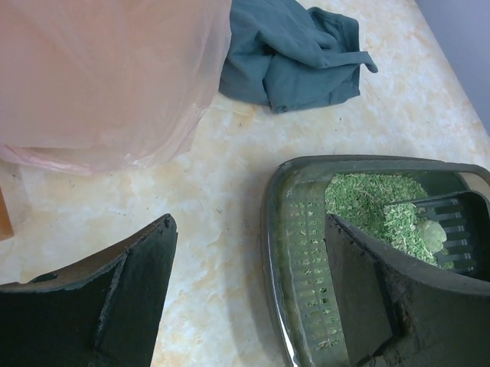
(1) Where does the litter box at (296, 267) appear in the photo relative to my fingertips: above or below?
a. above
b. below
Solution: b
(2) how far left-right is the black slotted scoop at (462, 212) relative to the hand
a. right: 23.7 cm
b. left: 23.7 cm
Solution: a
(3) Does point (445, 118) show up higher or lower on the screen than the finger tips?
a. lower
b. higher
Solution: b
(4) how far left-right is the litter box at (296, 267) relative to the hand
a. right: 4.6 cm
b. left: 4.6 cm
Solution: a
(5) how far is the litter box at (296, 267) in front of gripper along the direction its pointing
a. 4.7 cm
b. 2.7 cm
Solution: a
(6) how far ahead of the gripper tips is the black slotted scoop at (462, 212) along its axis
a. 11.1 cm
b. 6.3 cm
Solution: a
